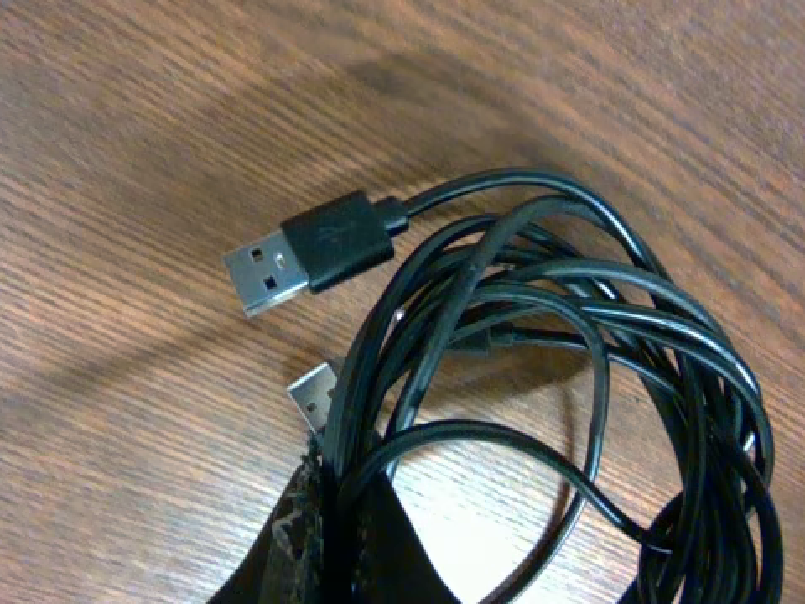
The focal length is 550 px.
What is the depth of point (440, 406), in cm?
14.4
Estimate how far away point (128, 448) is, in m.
0.127
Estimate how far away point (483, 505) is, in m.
0.153
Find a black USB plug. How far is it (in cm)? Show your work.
Pixel: (309, 252)
Opposite edges: (234, 284), (406, 213)
Apparent size = √((406 - 234)² + (284 - 213)²) = 186 px
Actual size ≈ 4.0 cm
Distance from the camera = focal length · actual size / apparent size = 550 · 4.0 / 186 = 11.8 cm
